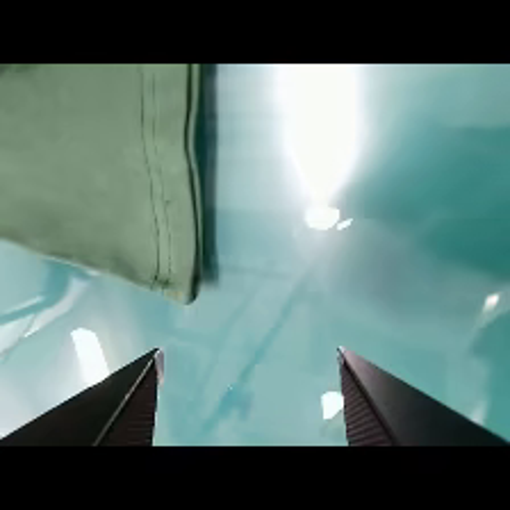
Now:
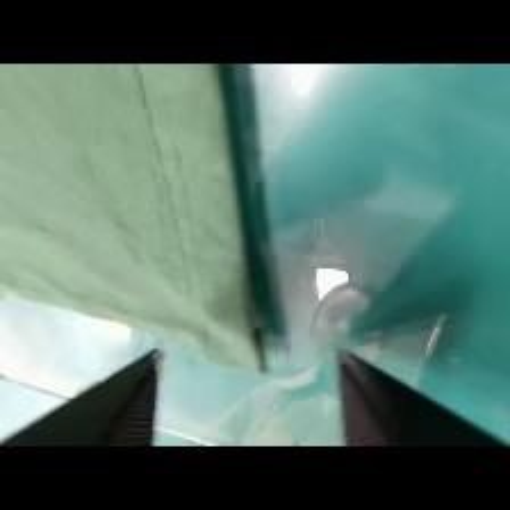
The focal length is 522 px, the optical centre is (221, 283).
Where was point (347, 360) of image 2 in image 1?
on the gripper
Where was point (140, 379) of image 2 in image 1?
on the gripper
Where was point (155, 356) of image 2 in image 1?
on the gripper
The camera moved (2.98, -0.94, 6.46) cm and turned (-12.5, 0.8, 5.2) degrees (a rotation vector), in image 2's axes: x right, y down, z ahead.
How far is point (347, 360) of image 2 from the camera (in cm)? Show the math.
Match in image 1: it moves with the camera, so can't triangulate
Depth: about 15.4 cm
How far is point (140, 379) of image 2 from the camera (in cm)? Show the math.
Match in image 1: it moves with the camera, so can't triangulate
Depth: about 14.2 cm
